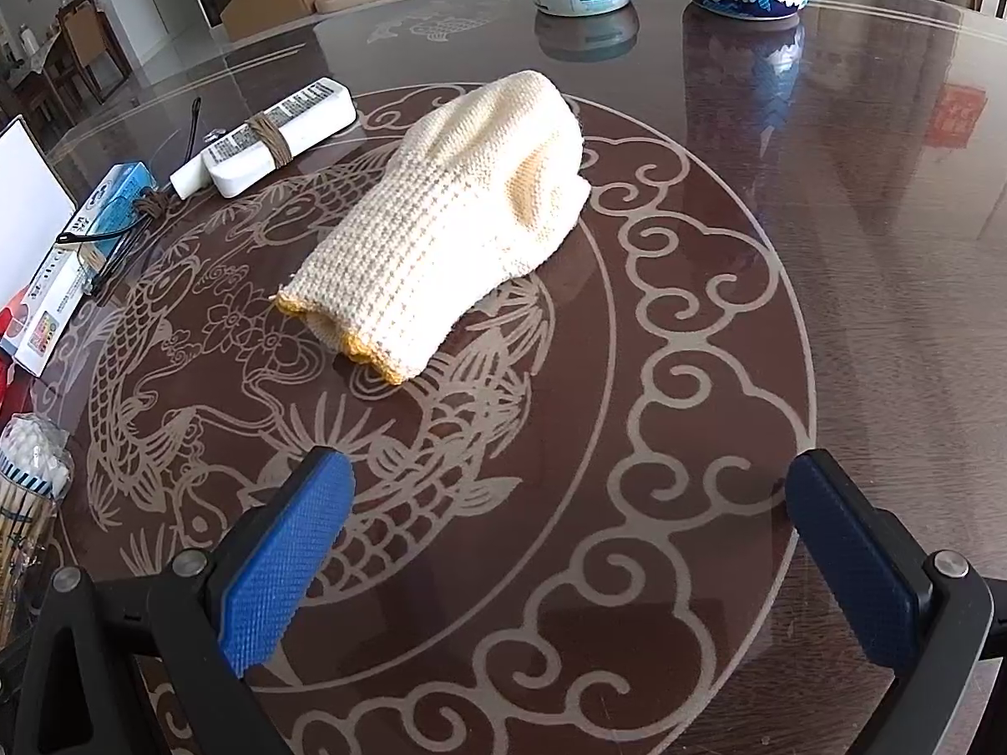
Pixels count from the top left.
1. Before the grasp: does the cream knitted glove fit within a 0.025 m grip aperture? Return JSON.
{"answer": false}
2. What depth would a depth sensor at the camera report for the cream knitted glove in meters? Return JSON.
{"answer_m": 0.142}
